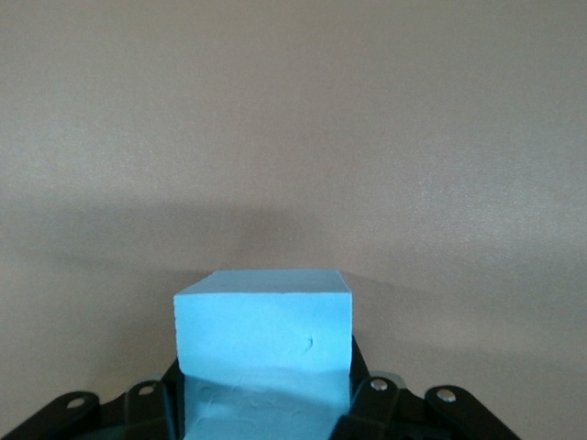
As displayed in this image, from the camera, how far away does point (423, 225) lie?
174mm

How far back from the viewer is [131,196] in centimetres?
18.0

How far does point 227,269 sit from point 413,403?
10.2 centimetres

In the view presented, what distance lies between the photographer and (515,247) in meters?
0.172

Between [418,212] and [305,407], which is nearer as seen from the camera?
[305,407]

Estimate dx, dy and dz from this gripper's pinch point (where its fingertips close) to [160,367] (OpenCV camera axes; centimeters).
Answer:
(-5.9, 1.5, 1.6)

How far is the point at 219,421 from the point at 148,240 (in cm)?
9.9

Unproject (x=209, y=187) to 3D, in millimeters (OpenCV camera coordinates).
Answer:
(-43, -17, 177)

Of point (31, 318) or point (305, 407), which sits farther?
point (31, 318)

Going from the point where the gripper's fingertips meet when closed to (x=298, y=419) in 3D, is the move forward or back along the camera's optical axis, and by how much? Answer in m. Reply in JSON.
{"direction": "back", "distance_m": 0.048}

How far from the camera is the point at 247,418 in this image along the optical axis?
0.378 ft

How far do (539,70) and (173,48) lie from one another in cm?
18.1

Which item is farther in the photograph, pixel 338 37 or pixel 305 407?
pixel 338 37

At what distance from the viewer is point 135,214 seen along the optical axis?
180mm

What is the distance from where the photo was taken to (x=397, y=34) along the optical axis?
17.3cm

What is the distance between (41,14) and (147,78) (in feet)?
0.214

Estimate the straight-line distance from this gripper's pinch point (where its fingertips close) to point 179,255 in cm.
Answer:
6.6

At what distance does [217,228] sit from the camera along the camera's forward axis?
0.177 metres

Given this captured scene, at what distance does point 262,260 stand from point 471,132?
0.394 feet

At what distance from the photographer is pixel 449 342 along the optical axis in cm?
17.4

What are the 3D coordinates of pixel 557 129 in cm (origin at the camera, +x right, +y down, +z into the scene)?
(12.6, -4.4, 17.0)

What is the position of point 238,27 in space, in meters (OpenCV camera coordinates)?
(-0.029, -0.098, 0.177)

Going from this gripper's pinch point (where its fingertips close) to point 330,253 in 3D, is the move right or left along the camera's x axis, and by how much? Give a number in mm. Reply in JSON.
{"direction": "right", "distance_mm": 28}

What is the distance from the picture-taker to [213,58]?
0.178m

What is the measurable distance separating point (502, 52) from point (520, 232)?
88 mm
